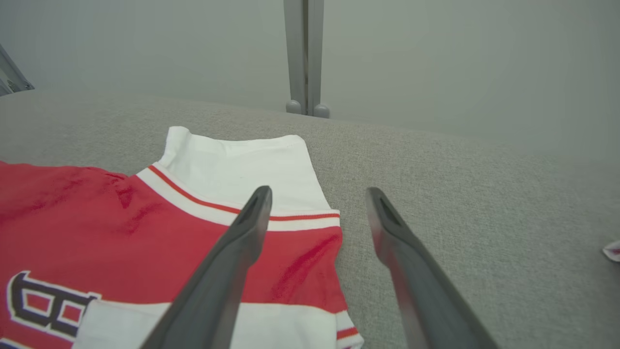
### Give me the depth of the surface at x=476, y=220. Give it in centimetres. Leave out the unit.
18.1

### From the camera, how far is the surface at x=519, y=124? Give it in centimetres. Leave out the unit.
50.4

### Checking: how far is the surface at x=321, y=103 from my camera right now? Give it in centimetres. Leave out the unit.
58.9

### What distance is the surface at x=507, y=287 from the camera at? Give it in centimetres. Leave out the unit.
14.4

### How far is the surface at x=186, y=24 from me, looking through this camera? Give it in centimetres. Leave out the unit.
53.0

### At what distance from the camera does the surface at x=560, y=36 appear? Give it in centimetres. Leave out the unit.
39.2

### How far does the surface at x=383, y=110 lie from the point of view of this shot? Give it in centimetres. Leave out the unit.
56.0

